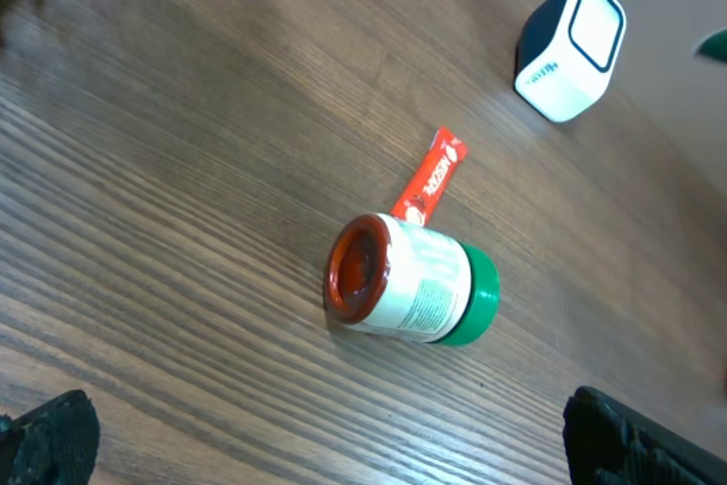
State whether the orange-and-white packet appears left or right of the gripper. Right.
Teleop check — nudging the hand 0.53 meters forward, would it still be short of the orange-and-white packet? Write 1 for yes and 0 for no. 0
